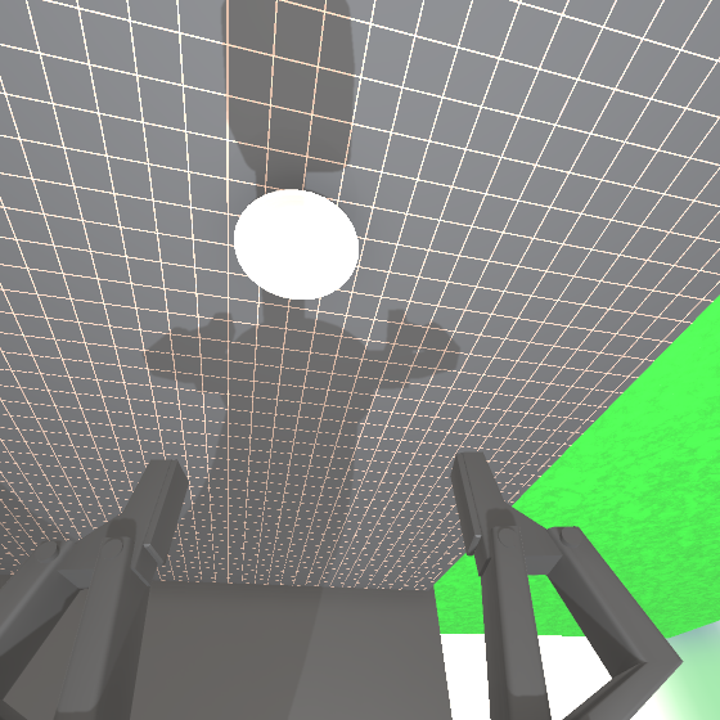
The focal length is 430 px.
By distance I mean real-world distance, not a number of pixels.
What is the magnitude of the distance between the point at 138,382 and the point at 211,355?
3.03 inches

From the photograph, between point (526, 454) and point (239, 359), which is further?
point (526, 454)

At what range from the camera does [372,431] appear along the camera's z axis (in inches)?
17.06

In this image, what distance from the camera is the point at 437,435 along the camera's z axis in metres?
0.44

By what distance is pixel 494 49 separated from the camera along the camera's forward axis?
210 mm

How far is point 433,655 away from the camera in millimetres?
724

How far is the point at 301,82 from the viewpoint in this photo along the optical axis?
8.58 inches

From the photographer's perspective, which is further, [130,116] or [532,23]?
[130,116]

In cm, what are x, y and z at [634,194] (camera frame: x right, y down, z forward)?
(17.0, -10.2, 26.5)

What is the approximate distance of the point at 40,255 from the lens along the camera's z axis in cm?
28.2

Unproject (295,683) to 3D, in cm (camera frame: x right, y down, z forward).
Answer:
(-10.0, 49.6, 65.7)

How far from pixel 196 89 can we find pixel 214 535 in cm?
55.1

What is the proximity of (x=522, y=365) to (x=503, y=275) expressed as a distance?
0.10 m

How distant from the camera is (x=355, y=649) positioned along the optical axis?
705mm

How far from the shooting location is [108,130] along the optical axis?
23.1 centimetres

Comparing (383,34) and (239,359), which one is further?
(239,359)

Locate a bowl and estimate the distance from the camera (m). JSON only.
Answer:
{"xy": [296, 244], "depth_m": 0.278}

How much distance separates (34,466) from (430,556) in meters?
0.54
